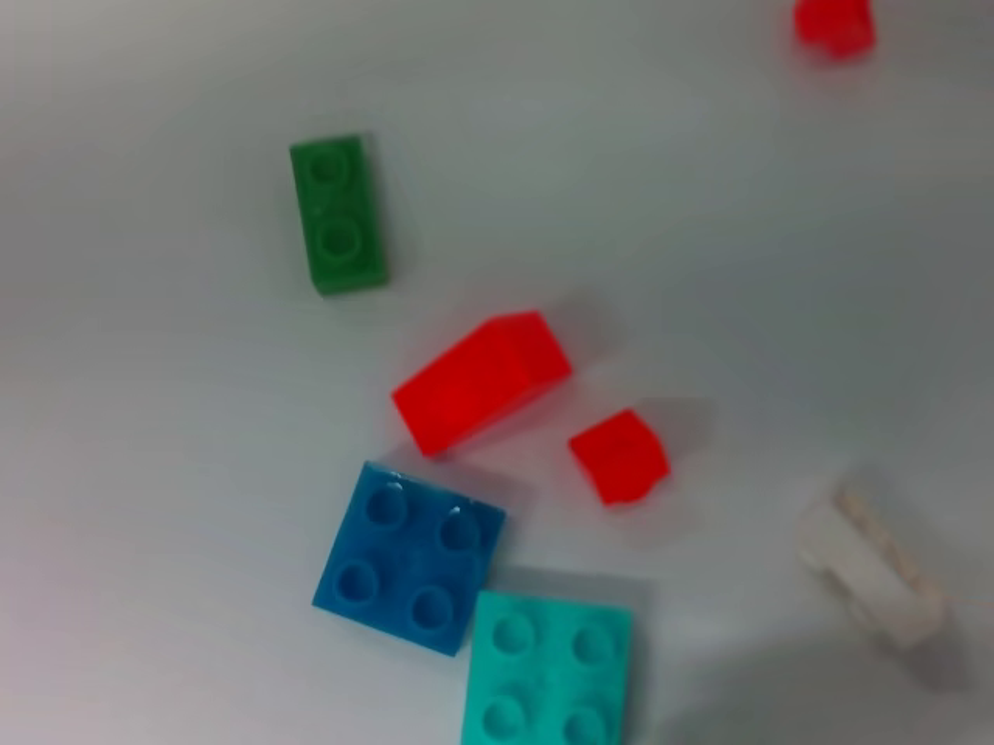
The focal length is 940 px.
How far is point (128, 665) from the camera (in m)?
0.20
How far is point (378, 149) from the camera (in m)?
0.22
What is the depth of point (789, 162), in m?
0.21
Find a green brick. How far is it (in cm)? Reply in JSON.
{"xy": [333, 177], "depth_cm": 20.5}
